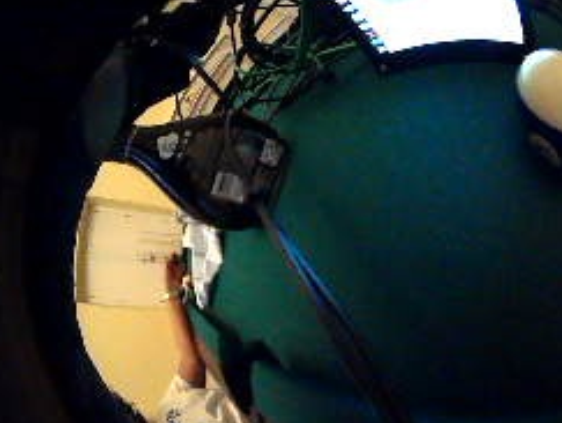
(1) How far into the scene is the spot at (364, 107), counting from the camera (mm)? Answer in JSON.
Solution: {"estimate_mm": 134}
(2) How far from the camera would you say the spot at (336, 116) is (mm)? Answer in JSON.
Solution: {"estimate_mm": 160}
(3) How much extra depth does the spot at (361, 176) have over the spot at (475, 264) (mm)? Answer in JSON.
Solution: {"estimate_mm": 71}
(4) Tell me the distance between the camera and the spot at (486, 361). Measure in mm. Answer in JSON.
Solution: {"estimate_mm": 27}
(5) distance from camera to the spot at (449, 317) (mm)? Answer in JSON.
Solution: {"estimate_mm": 54}
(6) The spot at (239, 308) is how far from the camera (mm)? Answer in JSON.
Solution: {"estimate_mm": 255}
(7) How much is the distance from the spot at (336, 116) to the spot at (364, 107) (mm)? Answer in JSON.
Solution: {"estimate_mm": 31}
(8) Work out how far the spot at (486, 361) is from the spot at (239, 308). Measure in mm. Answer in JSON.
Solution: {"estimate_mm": 285}
